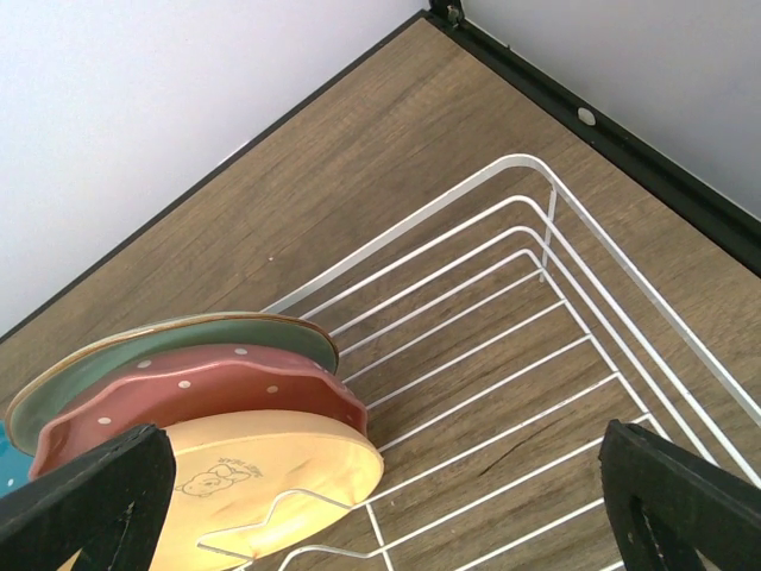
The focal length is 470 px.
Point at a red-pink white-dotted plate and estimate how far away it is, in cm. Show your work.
Location: (188, 383)
Edges: (51, 420), (340, 382)
Apparent span = √((340 - 51)² + (420 - 382)²) = 291 px
Physical span ≈ 14.7 cm
Distance from the camera = focal length · physical span / apparent span = 470 · 14.7 / 291 = 23.7 cm
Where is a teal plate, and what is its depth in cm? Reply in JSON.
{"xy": [45, 395], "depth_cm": 23.4}
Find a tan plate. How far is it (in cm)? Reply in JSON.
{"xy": [239, 458], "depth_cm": 26.9}
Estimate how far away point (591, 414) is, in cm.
31.5
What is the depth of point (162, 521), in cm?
9.3
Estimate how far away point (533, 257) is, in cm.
36.2
